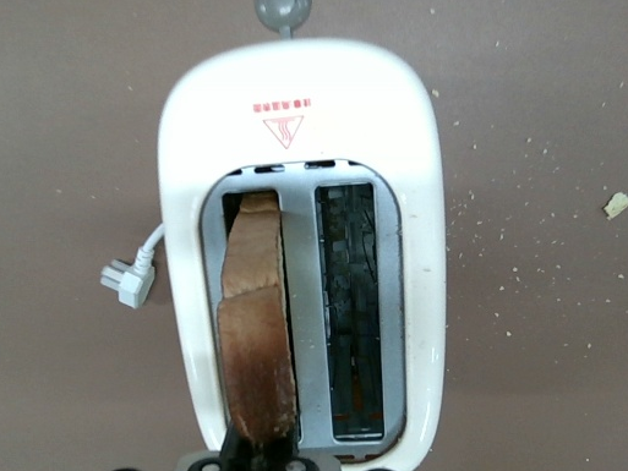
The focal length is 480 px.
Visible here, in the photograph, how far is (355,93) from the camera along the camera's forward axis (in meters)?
0.195

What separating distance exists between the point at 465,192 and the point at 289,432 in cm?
27.2

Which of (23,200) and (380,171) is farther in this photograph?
(23,200)

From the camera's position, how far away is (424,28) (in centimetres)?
34.0

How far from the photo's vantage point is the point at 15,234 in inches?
15.15

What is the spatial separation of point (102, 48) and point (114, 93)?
3.3 centimetres

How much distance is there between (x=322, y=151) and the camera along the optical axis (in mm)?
201

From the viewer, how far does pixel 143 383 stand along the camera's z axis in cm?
41.1

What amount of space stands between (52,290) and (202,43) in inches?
9.48

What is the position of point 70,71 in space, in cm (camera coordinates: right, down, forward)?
(-18.5, -12.5, 35.5)

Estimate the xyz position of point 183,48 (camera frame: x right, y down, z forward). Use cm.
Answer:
(-9.6, -13.7, 34.8)

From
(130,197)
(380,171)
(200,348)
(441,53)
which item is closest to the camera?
(380,171)

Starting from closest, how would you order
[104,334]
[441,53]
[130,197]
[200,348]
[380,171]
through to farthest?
[380,171], [200,348], [441,53], [130,197], [104,334]

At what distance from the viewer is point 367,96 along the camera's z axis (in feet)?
0.640

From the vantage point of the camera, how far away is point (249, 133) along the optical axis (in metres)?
0.198

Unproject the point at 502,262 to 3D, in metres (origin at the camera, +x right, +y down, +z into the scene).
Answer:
(0.146, 0.021, 0.374)

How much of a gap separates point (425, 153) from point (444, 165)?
0.548 ft

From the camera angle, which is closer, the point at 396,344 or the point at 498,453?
the point at 396,344

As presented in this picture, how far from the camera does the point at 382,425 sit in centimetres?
23.5

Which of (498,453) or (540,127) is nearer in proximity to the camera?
(540,127)

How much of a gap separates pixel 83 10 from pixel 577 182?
1.264ft

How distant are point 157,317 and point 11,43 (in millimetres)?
240

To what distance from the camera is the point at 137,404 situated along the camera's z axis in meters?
0.416
